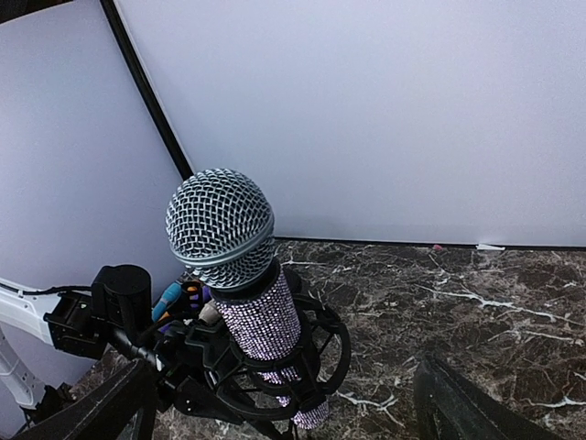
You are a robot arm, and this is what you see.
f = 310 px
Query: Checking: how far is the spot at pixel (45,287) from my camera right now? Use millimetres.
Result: ~648 millimetres
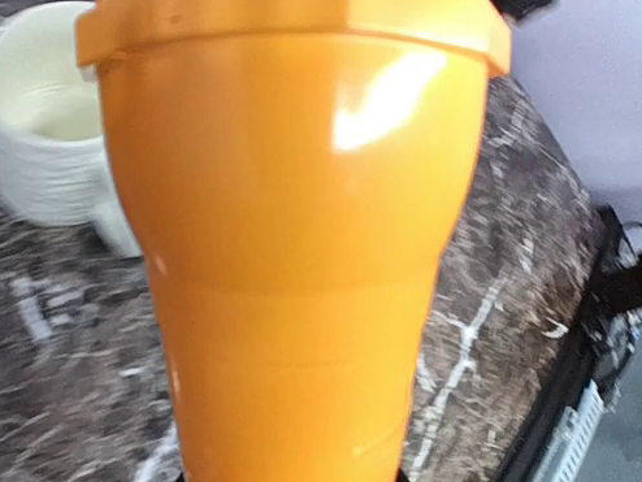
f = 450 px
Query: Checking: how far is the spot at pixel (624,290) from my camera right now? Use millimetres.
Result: ~489 millimetres
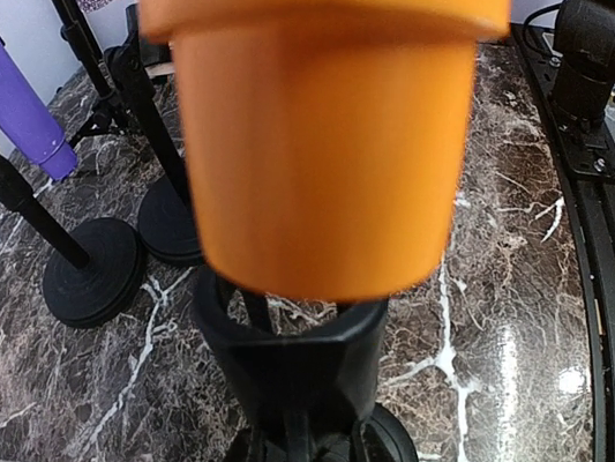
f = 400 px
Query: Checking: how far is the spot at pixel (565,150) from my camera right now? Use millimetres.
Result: ~320 millimetres
